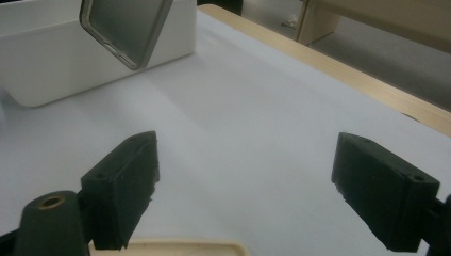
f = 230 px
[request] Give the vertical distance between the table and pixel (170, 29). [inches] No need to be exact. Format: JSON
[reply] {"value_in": 2}
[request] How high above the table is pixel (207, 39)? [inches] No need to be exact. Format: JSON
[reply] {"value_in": 0}
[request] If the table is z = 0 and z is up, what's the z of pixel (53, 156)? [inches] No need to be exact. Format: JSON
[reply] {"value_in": 0}
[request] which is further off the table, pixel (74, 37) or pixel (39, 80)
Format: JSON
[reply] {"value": "pixel (74, 37)"}
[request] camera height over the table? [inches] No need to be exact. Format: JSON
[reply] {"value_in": 8}
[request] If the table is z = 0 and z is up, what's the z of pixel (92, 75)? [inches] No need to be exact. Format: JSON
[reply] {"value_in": 1}
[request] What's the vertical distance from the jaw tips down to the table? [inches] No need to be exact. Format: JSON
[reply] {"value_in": 5}
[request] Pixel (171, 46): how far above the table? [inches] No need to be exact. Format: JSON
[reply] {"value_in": 1}
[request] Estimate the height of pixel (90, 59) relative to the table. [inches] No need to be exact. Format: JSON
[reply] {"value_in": 2}
